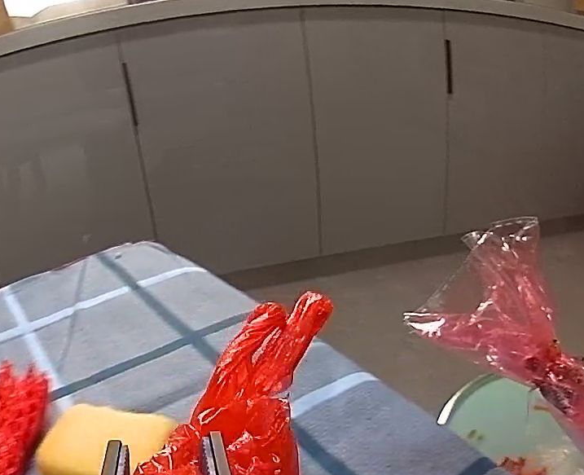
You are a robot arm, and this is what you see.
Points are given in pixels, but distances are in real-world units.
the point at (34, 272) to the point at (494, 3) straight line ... 1.450m
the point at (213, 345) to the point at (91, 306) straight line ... 0.129m
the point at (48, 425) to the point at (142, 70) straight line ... 0.938m
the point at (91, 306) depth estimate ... 0.406m
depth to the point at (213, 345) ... 0.354m
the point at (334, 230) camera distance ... 1.365m
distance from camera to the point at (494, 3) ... 1.239m
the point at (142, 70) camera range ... 1.052m
